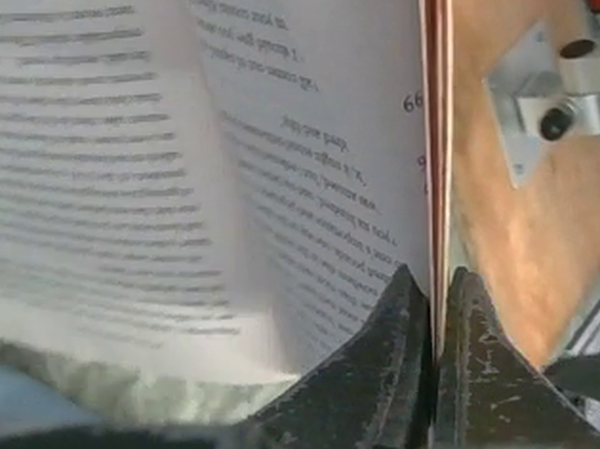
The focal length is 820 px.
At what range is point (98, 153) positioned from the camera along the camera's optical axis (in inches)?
9.71

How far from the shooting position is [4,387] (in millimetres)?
311

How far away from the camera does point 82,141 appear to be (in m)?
0.249

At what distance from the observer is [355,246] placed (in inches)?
6.46

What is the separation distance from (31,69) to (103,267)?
0.205ft

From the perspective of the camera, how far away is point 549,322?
2.276 feet

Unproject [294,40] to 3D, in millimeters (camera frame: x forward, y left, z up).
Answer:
(149, 1, 33)

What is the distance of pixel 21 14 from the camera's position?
0.772ft

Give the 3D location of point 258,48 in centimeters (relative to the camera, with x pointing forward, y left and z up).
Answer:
(16.1, 0.7, 3.4)

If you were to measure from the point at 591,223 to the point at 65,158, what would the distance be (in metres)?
0.585

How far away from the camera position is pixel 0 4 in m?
0.237

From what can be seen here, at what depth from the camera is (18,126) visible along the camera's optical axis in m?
0.260

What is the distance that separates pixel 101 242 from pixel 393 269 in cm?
13.3

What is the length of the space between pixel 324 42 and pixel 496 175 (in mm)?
477

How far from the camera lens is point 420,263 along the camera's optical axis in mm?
138

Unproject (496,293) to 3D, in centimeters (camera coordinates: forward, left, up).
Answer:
(61.9, -15.1, -5.4)

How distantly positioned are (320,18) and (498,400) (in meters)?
0.078
